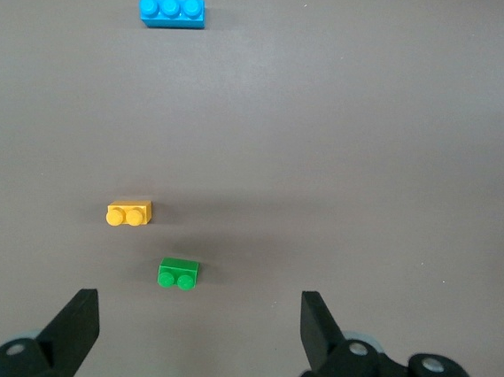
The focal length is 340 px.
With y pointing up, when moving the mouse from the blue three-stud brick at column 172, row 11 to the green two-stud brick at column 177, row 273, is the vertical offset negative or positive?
Negative.
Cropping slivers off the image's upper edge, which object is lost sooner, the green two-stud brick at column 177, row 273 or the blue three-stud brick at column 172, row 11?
The blue three-stud brick.
